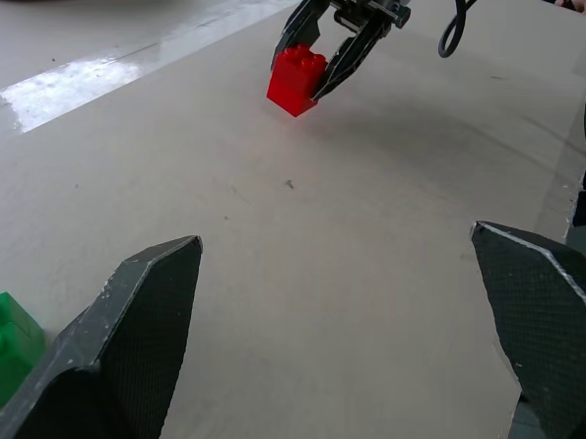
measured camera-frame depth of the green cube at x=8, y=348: 14.2 centimeters
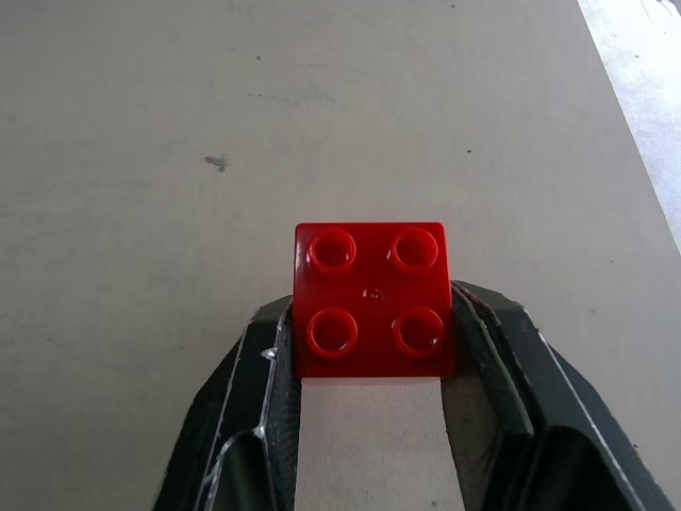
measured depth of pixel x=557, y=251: 14.7 centimeters
